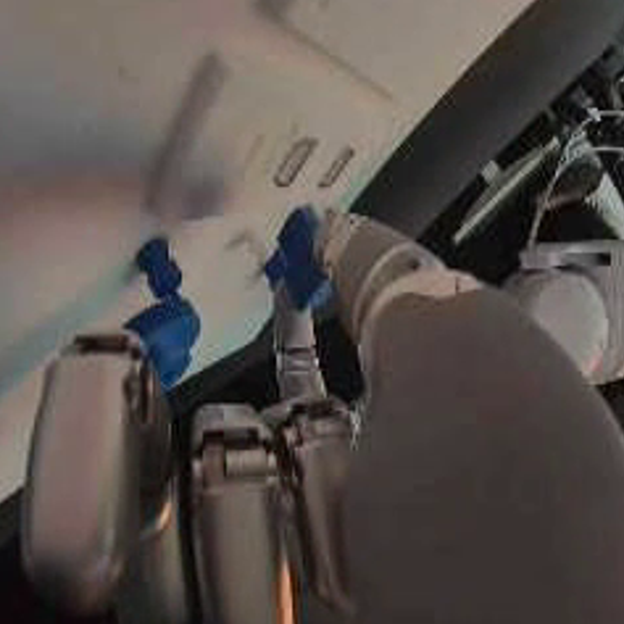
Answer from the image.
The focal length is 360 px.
More than 8 centimetres between the camera and the spot at pixel (x=235, y=233)? Yes
What's the camera's distance to the spot at pixel (x=272, y=101)? No need to be exact. Spell it out. Twelve centimetres
does the spot at pixel (x=309, y=169) exceed 10 centimetres in distance from the camera Yes
Determine whether the spot at pixel (x=525, y=169) is positioned farther from the camera than the spot at pixel (x=196, y=43). Yes
Tell which is farther away: the spot at pixel (x=135, y=319) or the spot at pixel (x=304, y=101). The spot at pixel (x=135, y=319)
Distance between the spot at pixel (x=272, y=101) and the spot at pixel (x=235, y=233) please
No need to be exact. Spell it out. Seven centimetres
I need the actual distance from the spot at pixel (x=525, y=169) to the spot at pixel (x=304, y=101), not the on-screen one. No need to be exact. Spell it out. One hundred fifty-one centimetres
